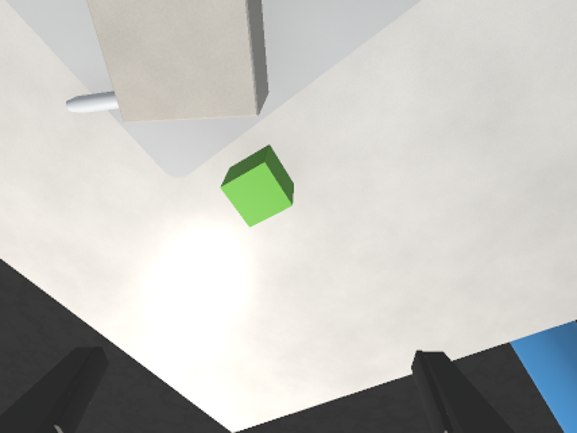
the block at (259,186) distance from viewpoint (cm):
21
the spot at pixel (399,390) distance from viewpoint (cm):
129
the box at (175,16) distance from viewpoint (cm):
15
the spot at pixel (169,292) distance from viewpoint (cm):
29
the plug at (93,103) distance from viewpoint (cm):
21
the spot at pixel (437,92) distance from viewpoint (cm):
21
